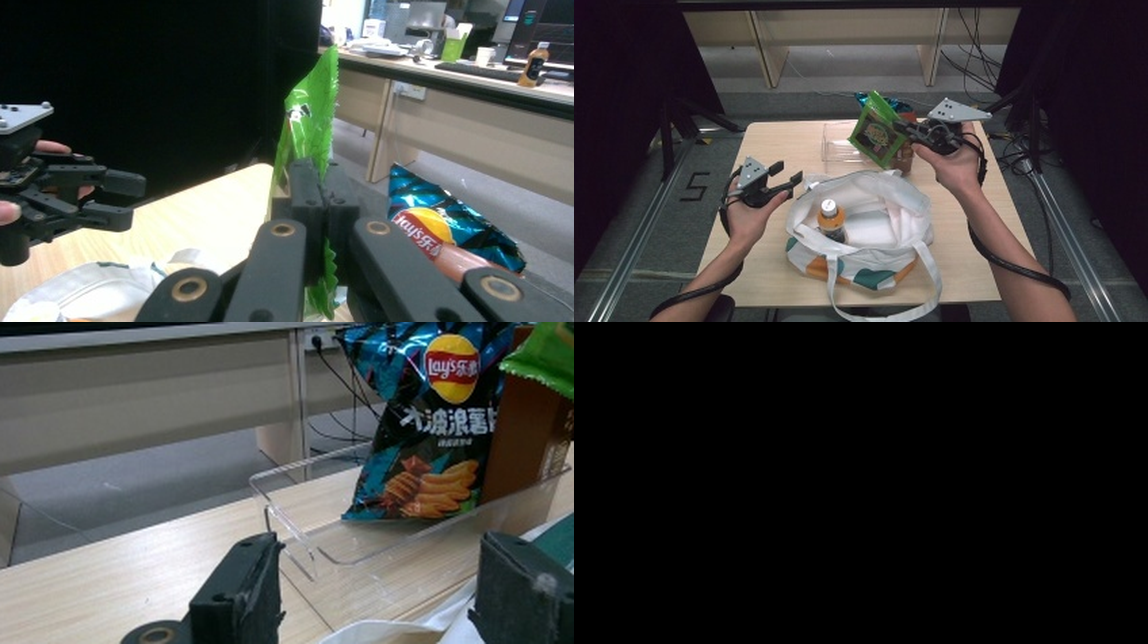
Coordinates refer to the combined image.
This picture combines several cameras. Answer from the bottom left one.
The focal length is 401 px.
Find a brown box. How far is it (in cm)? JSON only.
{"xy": [531, 432], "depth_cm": 32.7}
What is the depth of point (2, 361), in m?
1.090
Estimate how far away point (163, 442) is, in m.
1.423
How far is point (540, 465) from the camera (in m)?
0.332
